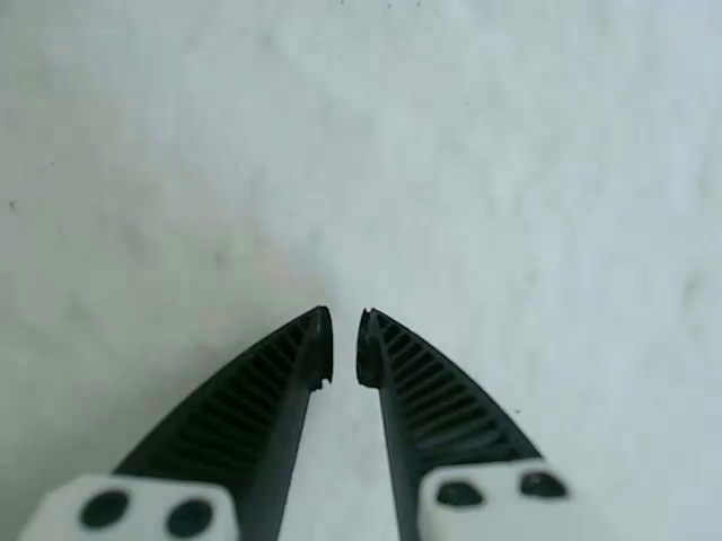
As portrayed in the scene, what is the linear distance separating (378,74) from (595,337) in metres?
0.12

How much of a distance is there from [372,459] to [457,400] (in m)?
0.07

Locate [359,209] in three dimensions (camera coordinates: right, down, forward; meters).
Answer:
(-0.005, -0.020, 0.160)

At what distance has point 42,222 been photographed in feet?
0.46

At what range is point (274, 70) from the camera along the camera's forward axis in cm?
15.7

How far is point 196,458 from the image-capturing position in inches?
3.29

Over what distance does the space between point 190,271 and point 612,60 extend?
0.16m

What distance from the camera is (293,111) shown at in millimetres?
158

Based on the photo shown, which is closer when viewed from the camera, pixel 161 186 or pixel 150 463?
pixel 150 463

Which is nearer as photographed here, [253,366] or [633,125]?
[253,366]

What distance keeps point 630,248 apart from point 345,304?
106 mm

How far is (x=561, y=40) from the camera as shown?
17.8cm

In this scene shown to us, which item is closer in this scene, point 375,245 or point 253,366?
point 253,366

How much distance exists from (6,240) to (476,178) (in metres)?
0.14

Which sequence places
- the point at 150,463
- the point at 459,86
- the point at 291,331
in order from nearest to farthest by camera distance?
1. the point at 150,463
2. the point at 291,331
3. the point at 459,86

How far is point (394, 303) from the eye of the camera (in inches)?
6.43

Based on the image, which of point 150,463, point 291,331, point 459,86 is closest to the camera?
point 150,463

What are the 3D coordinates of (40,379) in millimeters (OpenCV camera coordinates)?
(-90, 29, 138)

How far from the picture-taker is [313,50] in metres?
0.16

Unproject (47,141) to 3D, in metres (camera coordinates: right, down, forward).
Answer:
(-0.090, -0.036, 0.141)

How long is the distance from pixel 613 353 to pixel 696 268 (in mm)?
47

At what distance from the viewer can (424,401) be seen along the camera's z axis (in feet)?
0.32

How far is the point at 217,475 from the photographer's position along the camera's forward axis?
0.266 feet
